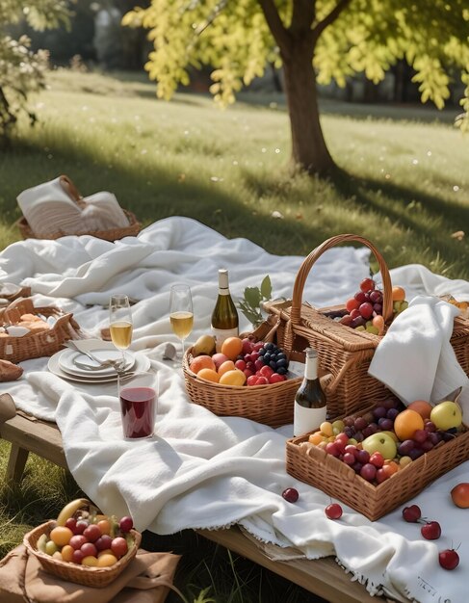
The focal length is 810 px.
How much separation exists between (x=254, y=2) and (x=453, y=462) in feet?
23.6

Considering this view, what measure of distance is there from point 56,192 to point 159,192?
2.28 meters

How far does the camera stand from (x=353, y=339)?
326 centimetres

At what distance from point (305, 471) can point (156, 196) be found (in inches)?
218

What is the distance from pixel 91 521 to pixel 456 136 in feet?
40.7

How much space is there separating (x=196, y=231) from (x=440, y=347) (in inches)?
118

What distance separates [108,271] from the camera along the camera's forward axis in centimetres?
488

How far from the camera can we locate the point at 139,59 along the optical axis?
22.8m

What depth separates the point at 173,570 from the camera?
2.54 metres

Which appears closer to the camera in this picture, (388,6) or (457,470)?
(457,470)

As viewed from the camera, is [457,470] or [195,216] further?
[195,216]

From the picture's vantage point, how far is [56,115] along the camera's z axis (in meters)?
11.3

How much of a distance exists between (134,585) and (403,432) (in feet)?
3.65

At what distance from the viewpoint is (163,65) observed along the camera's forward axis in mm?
9320

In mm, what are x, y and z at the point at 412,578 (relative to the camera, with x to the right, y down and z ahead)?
(528, 820, 2406)

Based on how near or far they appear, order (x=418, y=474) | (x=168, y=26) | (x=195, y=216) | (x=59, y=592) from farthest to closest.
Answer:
(x=168, y=26)
(x=195, y=216)
(x=418, y=474)
(x=59, y=592)

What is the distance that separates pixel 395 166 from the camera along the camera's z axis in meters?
9.84

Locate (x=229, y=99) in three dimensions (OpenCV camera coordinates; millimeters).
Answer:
(-56, -2354, 9477)

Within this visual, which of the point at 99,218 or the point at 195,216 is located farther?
the point at 195,216

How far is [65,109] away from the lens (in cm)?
1214

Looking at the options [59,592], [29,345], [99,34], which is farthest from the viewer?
[99,34]

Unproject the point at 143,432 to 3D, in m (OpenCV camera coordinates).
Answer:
(-0.35, 0.51, 3.15)

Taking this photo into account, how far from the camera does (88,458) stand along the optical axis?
9.86 ft
